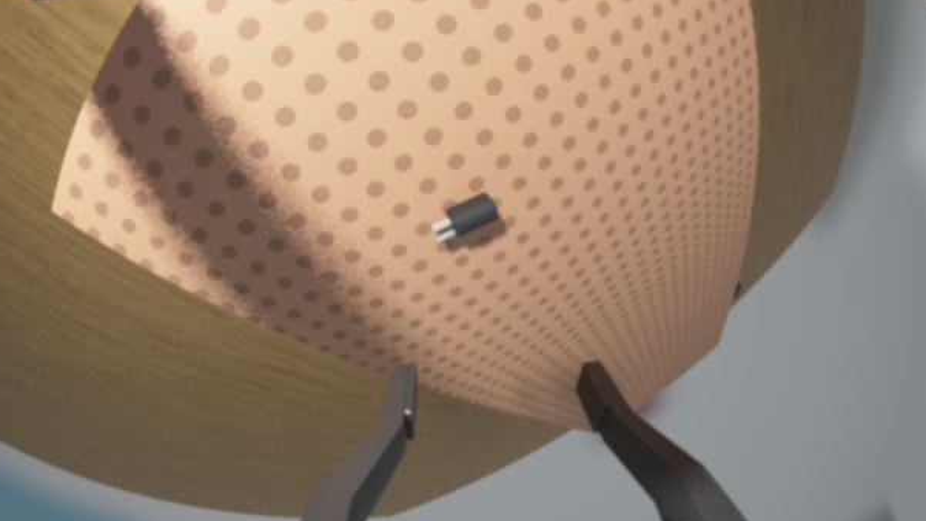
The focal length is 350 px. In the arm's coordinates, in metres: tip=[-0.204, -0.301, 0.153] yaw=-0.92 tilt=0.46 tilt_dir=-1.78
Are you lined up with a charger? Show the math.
Charger: at (467, 216)
Where the gripper would land: (390, 150)
Offset right in the image ≈ 0.061 m
Offset up in the image ≈ -0.060 m
Image right, in the arm's axes = (cos(yaw), sin(yaw)) = (cos(-0.92), sin(-0.92)) = (0.606, -0.796)
Image up, in the arm's axes = (-sin(yaw), cos(yaw)) = (0.796, 0.606)
Move = offset right * image right + offset up * image up = 0.061 * (0.606, -0.796) + (-0.060) * (0.796, 0.606) = (-0.011, -0.085) m
Target = tip + move = (-0.204, -0.301) + (-0.011, -0.085) = (-0.215, -0.386) m
Length of the move = sqrt((-0.011)^2 + (-0.085)^2) = 0.086 m
Lined up (within 0.02 m)? 0.086 >= 0.02, so no
